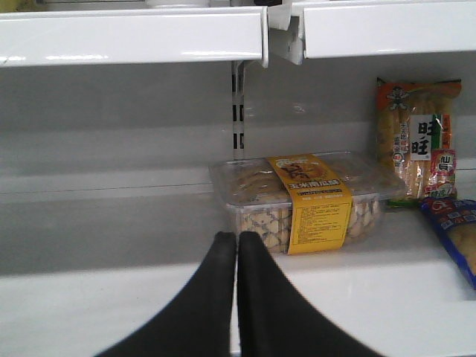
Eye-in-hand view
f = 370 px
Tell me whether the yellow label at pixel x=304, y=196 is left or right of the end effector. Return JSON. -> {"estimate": "right"}
